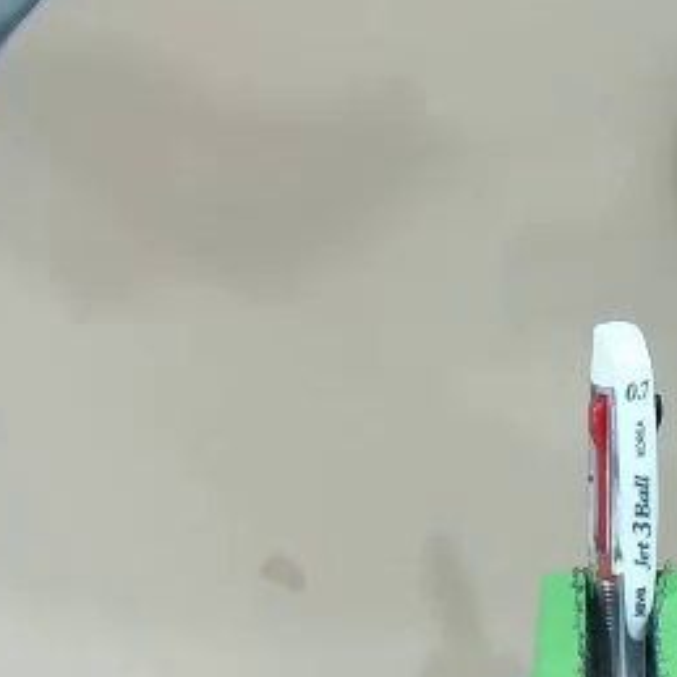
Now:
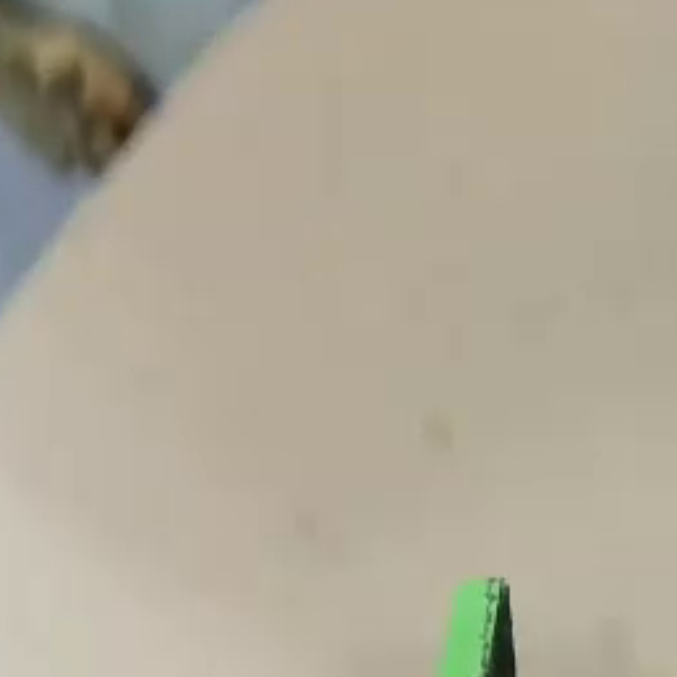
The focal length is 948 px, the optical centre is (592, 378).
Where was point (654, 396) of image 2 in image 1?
[531, 474]
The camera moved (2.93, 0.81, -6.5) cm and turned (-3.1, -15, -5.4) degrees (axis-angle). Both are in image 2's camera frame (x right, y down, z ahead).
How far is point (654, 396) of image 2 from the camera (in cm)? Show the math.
In image 1: (531, 474)
Lens distortion: small
Corrected for the turn = (531, 474) rotated by (3.1, 15, 5.4) degrees = (775, 429)
Shift in x = 775 - 654 = 121 px
Pixels from centre = 775 - 592 = 183 px
Depth = (focal length * move right - pixels from centre * move ahead) / shift = (948 * 2.93 - 183 * (-6.5)) / 121 = (2777.64 - (-1189.5)) / 121 = 3967.14 / 121 = 32.8 cm
